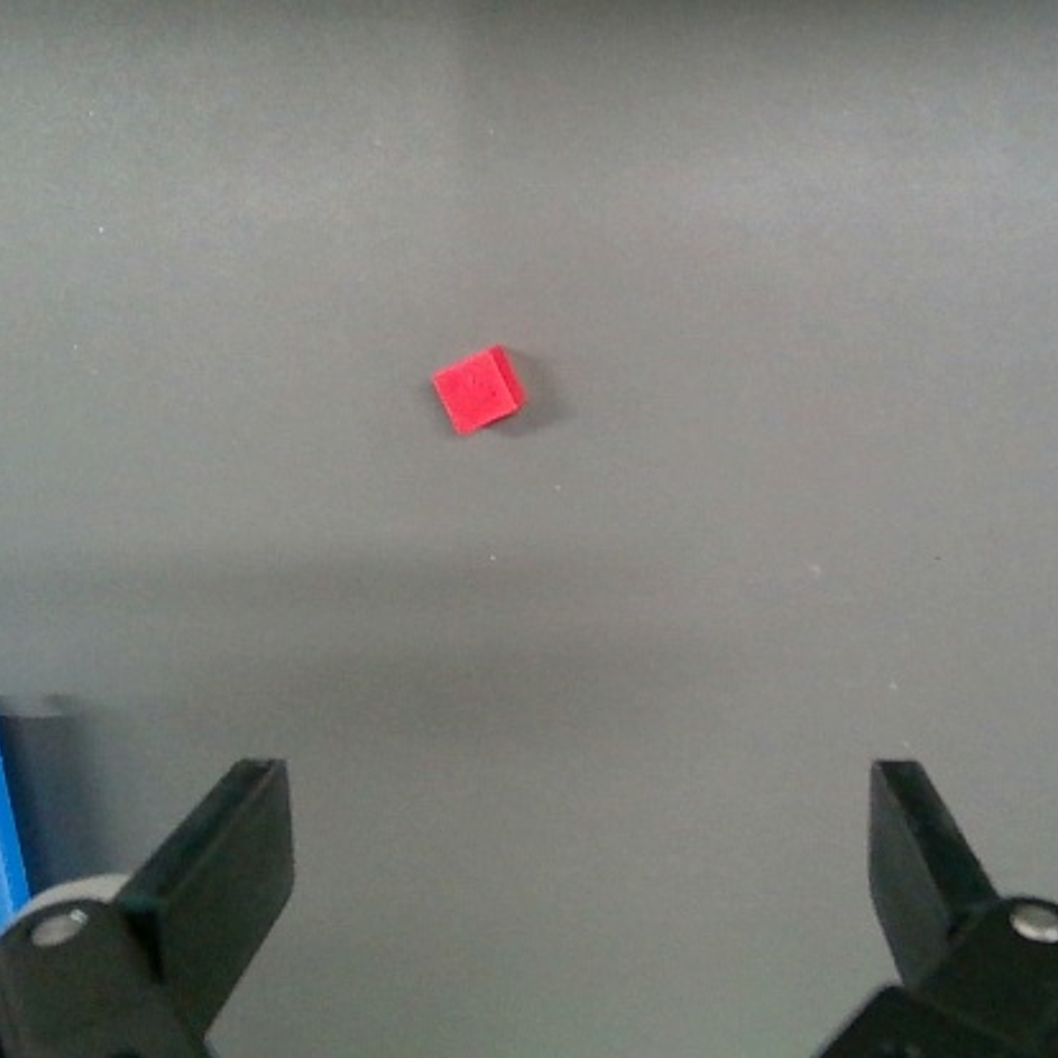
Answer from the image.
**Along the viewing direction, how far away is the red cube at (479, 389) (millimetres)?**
553 millimetres.

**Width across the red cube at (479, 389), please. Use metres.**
0.046 metres.

